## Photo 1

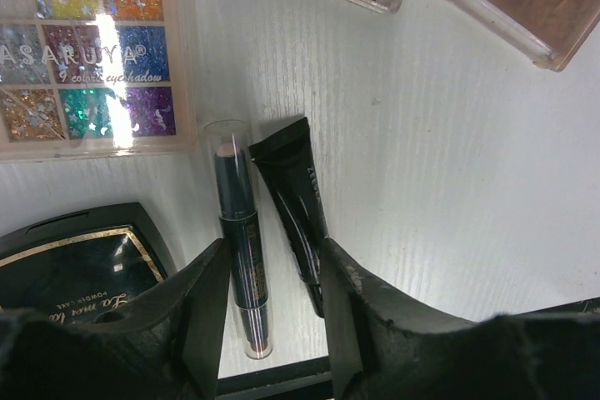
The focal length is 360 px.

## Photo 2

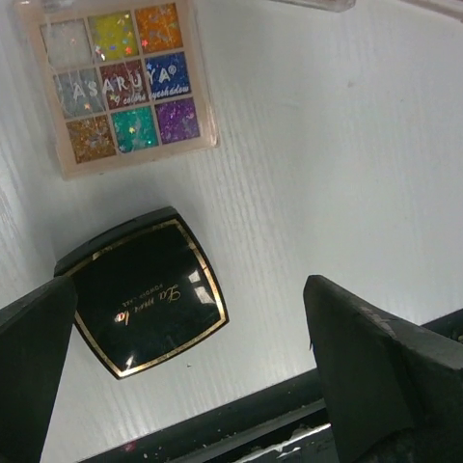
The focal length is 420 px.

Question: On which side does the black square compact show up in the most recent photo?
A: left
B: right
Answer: A

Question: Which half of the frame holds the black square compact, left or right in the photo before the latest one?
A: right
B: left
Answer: B

